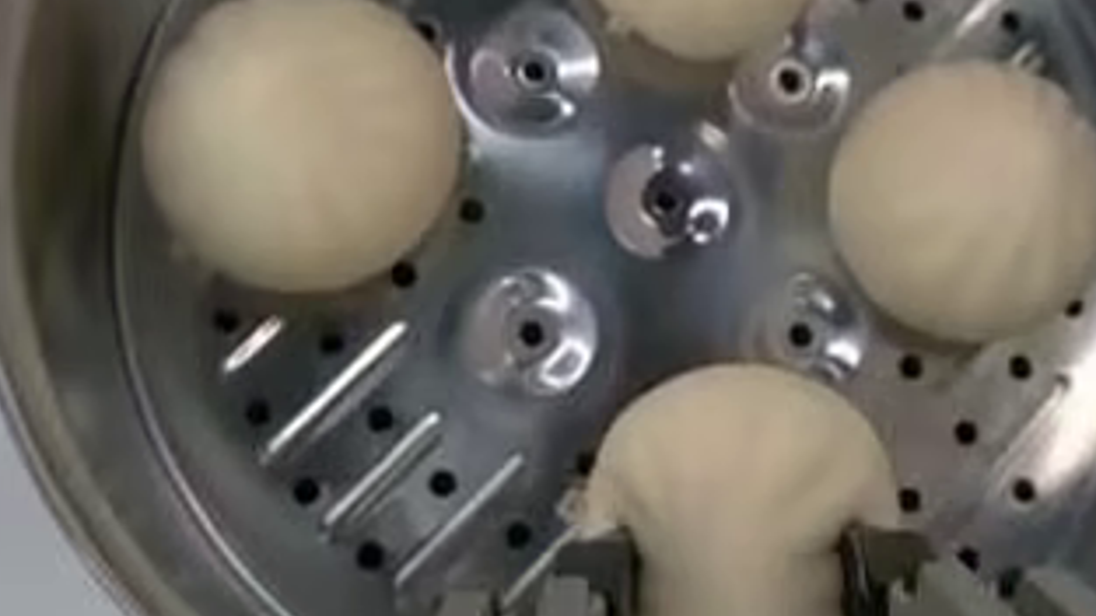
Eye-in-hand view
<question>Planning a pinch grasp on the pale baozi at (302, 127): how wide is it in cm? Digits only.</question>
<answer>7.3</answer>
